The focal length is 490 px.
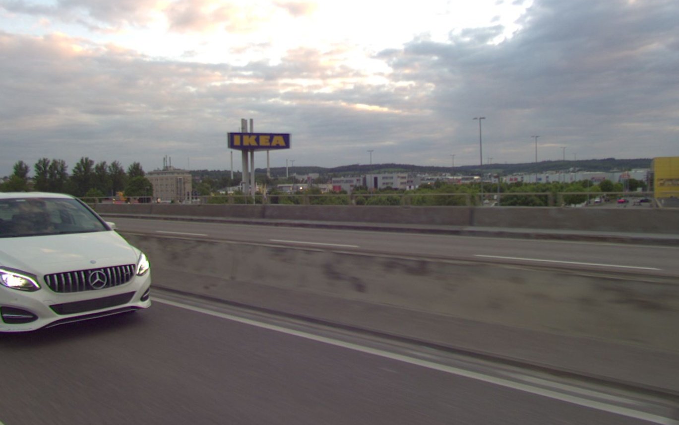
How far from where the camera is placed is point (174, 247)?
8.81 meters

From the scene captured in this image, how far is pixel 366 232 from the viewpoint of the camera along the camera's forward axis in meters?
16.7

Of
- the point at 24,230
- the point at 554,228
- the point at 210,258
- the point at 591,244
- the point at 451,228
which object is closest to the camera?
the point at 24,230

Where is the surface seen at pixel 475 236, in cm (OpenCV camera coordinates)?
(384, 66, 1433)

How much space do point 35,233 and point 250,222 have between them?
14.1 m

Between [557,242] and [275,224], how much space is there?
1067cm

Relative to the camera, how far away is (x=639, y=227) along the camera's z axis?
12.6 m

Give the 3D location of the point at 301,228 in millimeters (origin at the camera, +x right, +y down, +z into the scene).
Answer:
(-1455, 570, 18652)

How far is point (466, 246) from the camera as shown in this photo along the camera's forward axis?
1167 cm

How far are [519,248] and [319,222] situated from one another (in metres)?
9.12

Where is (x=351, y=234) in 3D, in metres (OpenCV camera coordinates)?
(0.38, 0.66, 15.82)

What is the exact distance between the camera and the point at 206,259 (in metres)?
8.12

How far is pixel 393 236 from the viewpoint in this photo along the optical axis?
15008mm

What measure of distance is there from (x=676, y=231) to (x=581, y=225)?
202cm

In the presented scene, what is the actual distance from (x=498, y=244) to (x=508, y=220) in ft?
8.65

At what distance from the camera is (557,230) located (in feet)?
44.7

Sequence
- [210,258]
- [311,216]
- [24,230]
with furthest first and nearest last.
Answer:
1. [311,216]
2. [210,258]
3. [24,230]

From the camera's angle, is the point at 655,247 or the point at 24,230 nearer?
the point at 24,230

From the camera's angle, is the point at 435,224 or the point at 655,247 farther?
the point at 435,224

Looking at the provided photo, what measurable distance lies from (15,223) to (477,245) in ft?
30.8

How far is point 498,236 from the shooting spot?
1401 cm

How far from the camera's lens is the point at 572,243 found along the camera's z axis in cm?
1211

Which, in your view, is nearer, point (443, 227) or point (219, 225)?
point (443, 227)
